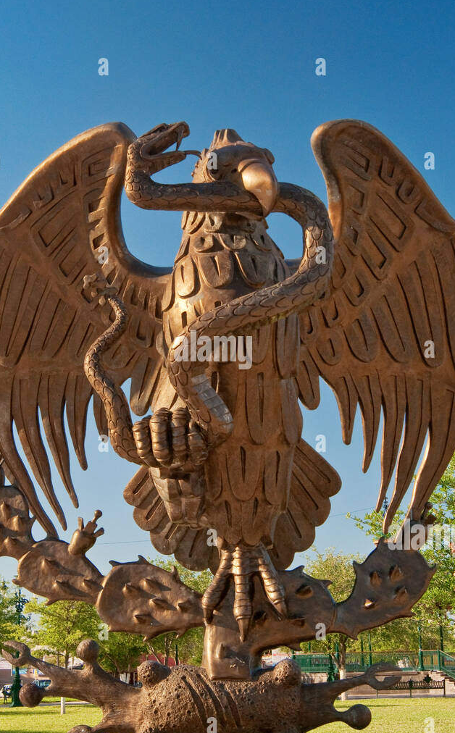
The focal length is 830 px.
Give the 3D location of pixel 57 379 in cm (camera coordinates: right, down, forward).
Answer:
(-122, 10, 597)

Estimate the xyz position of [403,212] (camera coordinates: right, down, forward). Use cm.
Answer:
(118, -104, 565)

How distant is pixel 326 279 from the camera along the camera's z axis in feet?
15.8

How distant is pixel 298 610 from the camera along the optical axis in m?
5.25

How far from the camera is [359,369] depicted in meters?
5.94

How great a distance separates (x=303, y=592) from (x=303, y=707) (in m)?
0.69

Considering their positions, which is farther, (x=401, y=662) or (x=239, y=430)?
(x=401, y=662)

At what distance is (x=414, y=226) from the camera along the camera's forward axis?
5.67 meters

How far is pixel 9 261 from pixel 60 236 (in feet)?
1.31

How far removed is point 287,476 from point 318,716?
4.76 ft

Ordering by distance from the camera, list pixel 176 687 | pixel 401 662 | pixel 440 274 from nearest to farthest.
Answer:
pixel 176 687 < pixel 440 274 < pixel 401 662

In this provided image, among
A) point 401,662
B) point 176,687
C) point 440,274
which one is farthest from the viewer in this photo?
point 401,662

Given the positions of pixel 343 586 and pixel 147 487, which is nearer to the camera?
pixel 147 487

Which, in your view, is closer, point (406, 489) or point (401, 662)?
point (406, 489)

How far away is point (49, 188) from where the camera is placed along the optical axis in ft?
18.6

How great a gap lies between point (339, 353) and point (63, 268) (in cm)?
203

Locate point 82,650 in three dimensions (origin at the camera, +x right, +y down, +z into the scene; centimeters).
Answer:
(-88, 173, 501)

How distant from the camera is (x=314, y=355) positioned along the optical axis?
5905 millimetres

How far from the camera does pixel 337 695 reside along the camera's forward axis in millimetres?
5100

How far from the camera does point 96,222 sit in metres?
5.76

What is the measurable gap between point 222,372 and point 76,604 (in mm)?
17607

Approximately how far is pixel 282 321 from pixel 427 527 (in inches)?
70.6

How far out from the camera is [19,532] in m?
5.55
